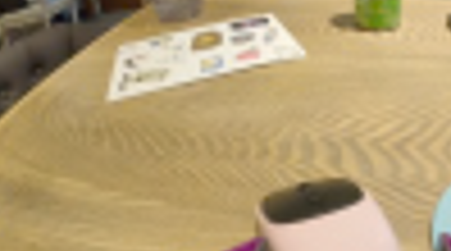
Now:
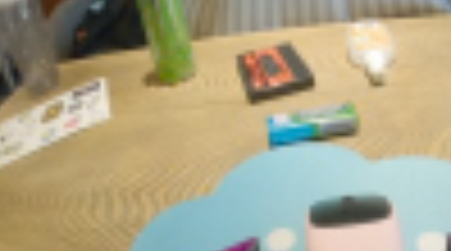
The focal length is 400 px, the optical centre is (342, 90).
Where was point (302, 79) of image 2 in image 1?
out of view
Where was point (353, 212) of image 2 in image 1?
moved
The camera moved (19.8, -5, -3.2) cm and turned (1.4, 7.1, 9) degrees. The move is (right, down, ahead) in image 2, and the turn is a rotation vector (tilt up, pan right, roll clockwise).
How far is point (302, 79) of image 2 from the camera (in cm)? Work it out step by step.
Same point in image 1: out of view, so can't triangulate
Depth ≈ 45.2 cm
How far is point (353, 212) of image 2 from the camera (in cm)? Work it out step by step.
Same point in image 1: it moved, so can't triangulate
Depth ≈ 24.2 cm
